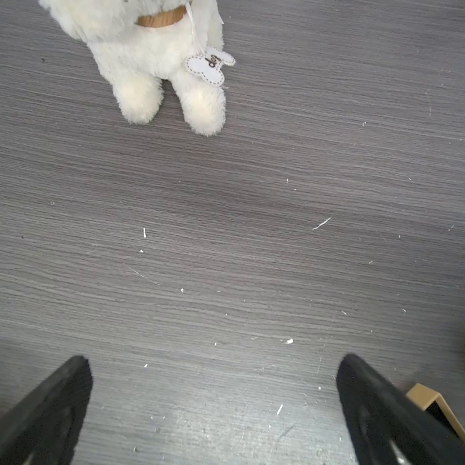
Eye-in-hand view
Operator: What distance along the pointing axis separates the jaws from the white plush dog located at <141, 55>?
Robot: The white plush dog located at <141, 55> is 0.186m ahead.
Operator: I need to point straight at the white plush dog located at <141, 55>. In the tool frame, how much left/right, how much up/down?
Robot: In the gripper frame, pointing the fingers straight at the white plush dog located at <141, 55> calls for a shift of 0.056m left and 0.107m up.
